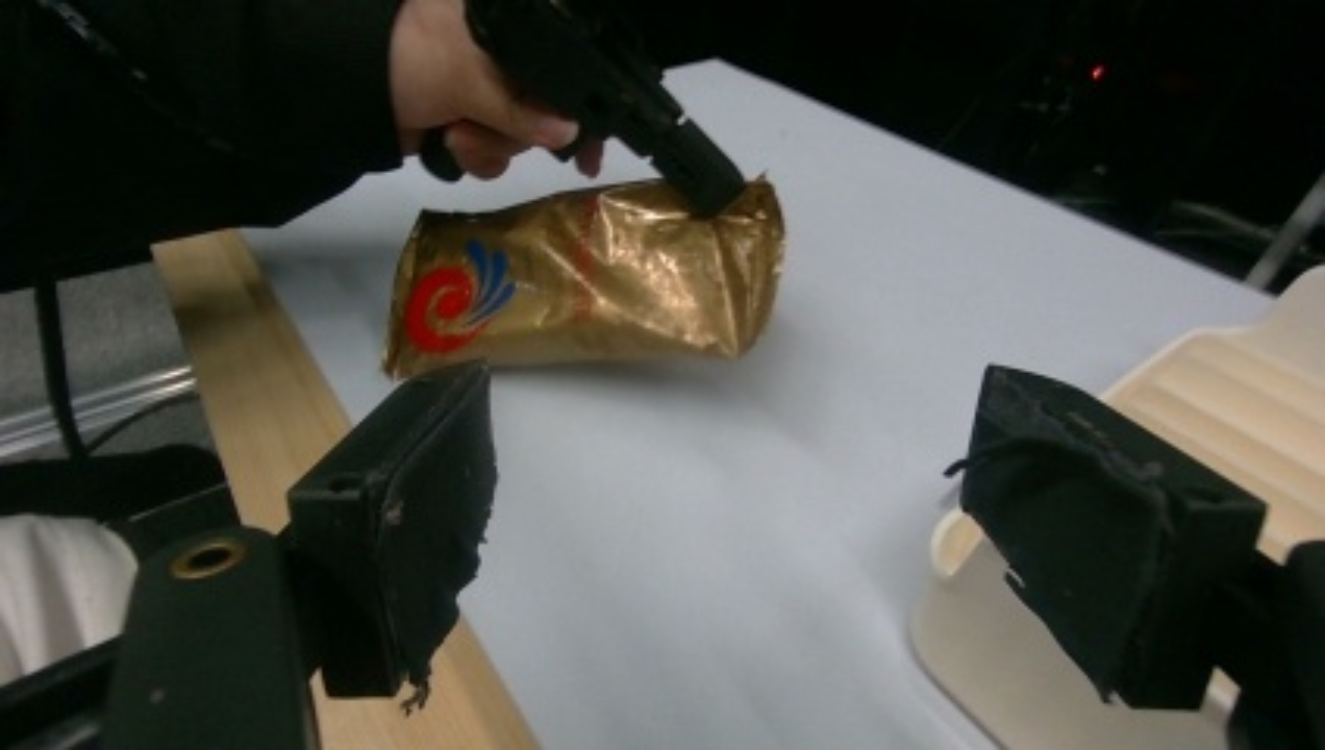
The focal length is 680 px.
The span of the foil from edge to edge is 7.9 cm.
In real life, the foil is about 18.8 cm long.
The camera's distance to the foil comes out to 31.3 cm.
